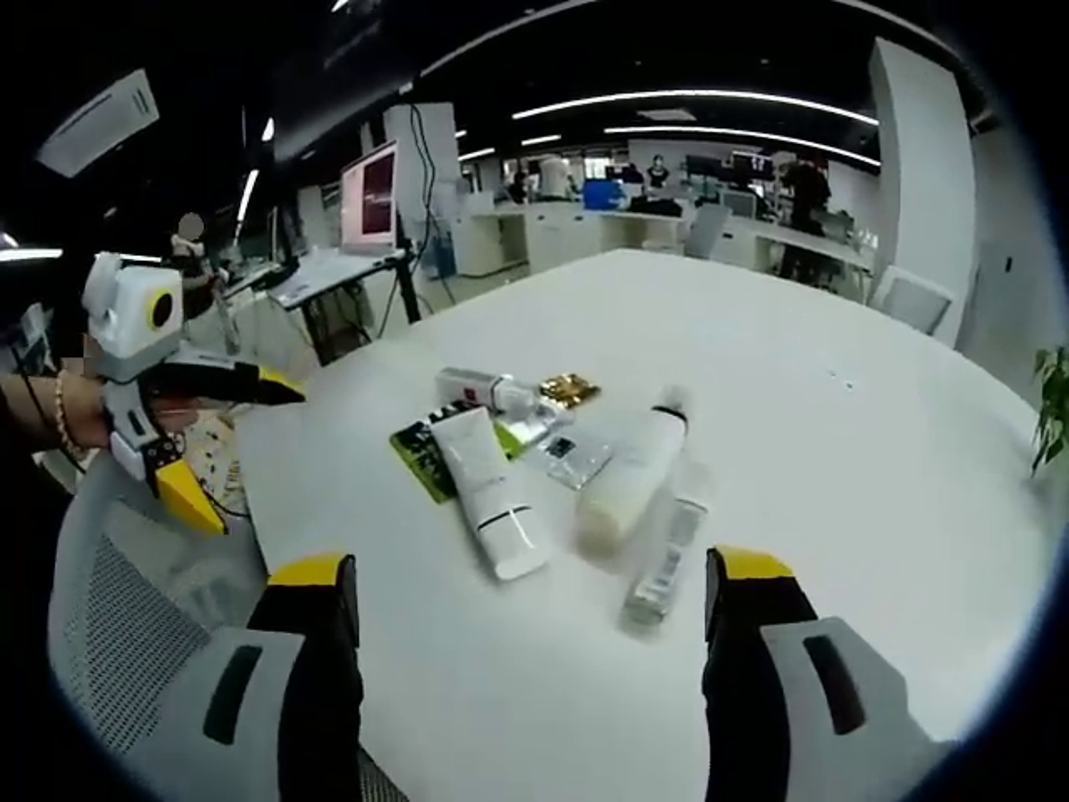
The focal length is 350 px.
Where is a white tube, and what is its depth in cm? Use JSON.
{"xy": [506, 527], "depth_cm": 22.1}
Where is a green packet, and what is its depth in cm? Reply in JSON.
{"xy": [413, 443], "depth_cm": 34.4}
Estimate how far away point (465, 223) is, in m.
3.35
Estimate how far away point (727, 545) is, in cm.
21.4
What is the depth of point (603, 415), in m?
0.36
